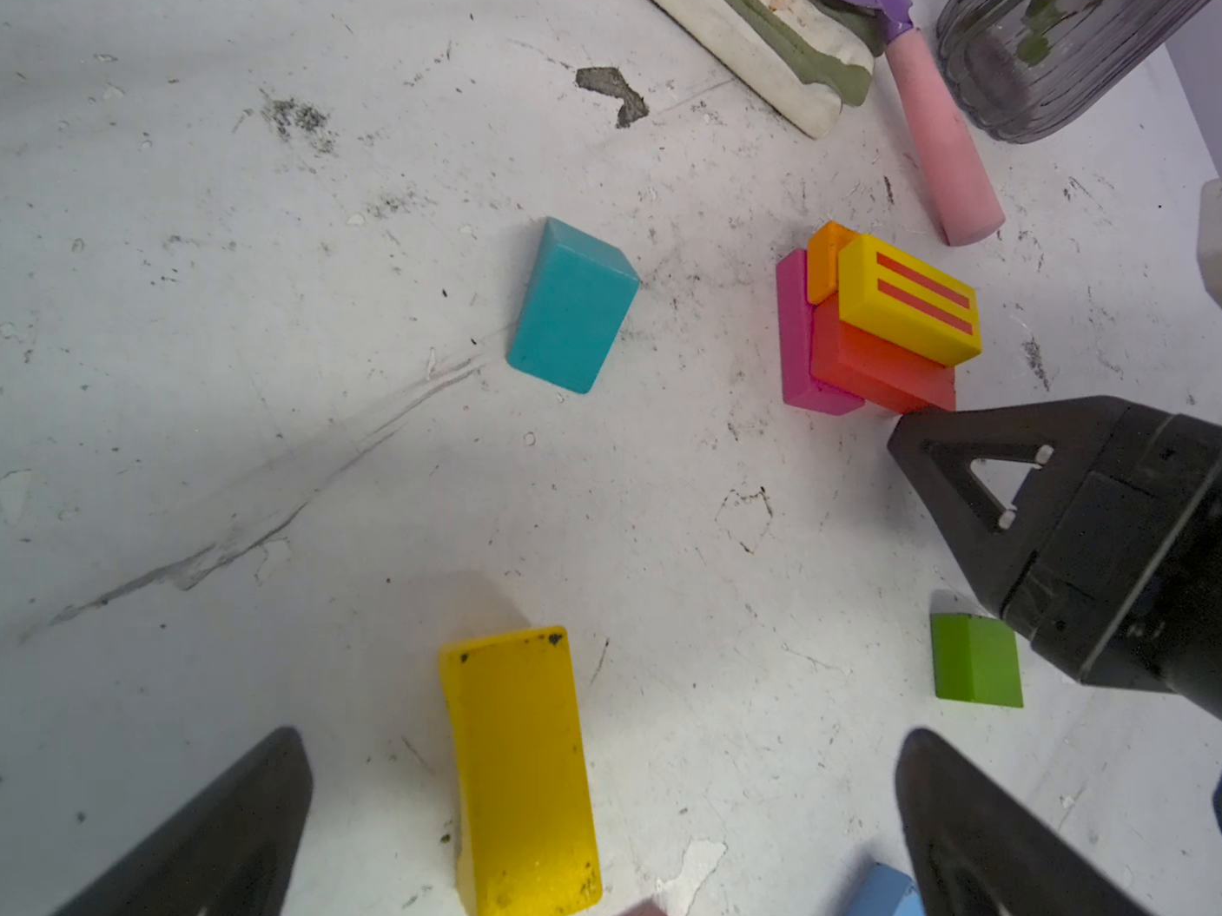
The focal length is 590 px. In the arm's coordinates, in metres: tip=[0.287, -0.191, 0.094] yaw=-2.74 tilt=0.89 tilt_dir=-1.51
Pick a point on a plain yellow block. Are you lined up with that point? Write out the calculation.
Plain yellow block: pixel (528, 871)
Going straight down, the gripper lands at: (521, 740)
Offset right in the picture ≈ 0.004 m
Offset up in the picture ≈ -0.024 m
Picture right, in the arm's axes = (cos(yaw), sin(yaw)) = (cos(-2.74), sin(-2.74)) = (-0.920, -0.391)
Picture up, in the arm's axes = (-sin(yaw), cos(yaw)) = (0.391, -0.920)
Move = offset right × picture right + offset up × picture up = 0.004 × (-0.920, -0.391) + (-0.024) × (0.391, -0.920) = (-0.013, 0.021) m
Goal = tip + move = (0.287, -0.191) + (-0.013, 0.021) = (0.274, -0.170) m
Distance to move = √((-0.013)² + 0.021²) = 0.025 m
Lined up (within 0.02 m)? 0.025 ≥ 0.02, so no
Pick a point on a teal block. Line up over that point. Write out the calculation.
Teal block: pixel (585, 285)
Going straight down, the gripper lands at: (521, 740)
Offset right in the picture ≈ 0.015 m
Offset up in the picture ≈ 0.119 m
Picture right, in the arm's axes = (cos(yaw), sin(yaw)) = (cos(-2.74), sin(-2.74)) = (-0.920, -0.391)
Picture up, in the arm's axes = (-sin(yaw), cos(yaw)) = (0.391, -0.920)
Move = offset right × picture right + offset up × picture up = 0.015 × (-0.920, -0.391) + 0.119 × (0.391, -0.920) = (0.033, -0.115) m
Goal = tip + move = (0.287, -0.191) + (0.033, -0.115) = (0.320, -0.306) m
Distance to move = √(0.033² + (-0.115)²) = 0.120 m
Lined up already (within 0.02 m)? 0.120 ≥ 0.02, so no
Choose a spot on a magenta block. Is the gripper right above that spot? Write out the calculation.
Magenta block: pixel (806, 393)
Going straight down, the gripper lands at: (521, 740)
Offset right in the picture ≈ 0.110 m
Offset up in the picture ≈ 0.106 m
Picture right, in the arm's axes = (cos(yaw), sin(yaw)) = (cos(-2.74), sin(-2.74)) = (-0.920, -0.391)
Picture up, in the arm's axes = (-sin(yaw), cos(yaw)) = (0.391, -0.920)
Move = offset right × picture right + offset up × picture up = 0.110 × (-0.920, -0.391) + 0.106 × (0.391, -0.920) = (-0.060, -0.141) m
Goal = tip + move = (0.287, -0.191) + (-0.060, -0.141) = (0.227, -0.332) m
Distance to move = √((-0.060)² + (-0.141)²) = 0.153 m
Lined up (within 0.02 m)? 0.153 ≥ 0.02, so no
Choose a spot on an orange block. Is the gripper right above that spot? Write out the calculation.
Orange block: pixel (858, 361)
Going straight down, the gripper lands at: (521, 740)
Offset right in the picture ≈ 0.120 m
Offset up in the picture ≈ 0.113 m
Picture right, in the arm's axes = (cos(yaw), sin(yaw)) = (cos(-2.74), sin(-2.74)) = (-0.920, -0.391)
Picture up, in the arm's axes = (-sin(yaw), cos(yaw)) = (0.391, -0.920)
Move = offset right × picture right + offset up × picture up = 0.120 × (-0.920, -0.391) + 0.113 × (0.391, -0.920) = (-0.066, -0.151) m
Goal = tip + move = (0.287, -0.191) + (-0.066, -0.151) = (0.221, -0.342) m
Distance to move = √((-0.066)² + (-0.151)²) = 0.165 m
Lined up (within 0.02 m)? 0.165 ≥ 0.02, so no
